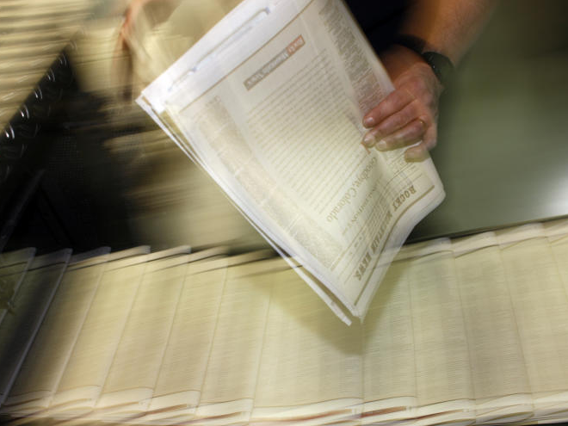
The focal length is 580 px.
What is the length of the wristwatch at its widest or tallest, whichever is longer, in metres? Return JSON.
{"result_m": 0.068}
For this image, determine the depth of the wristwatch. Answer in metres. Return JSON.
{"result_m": 0.584}
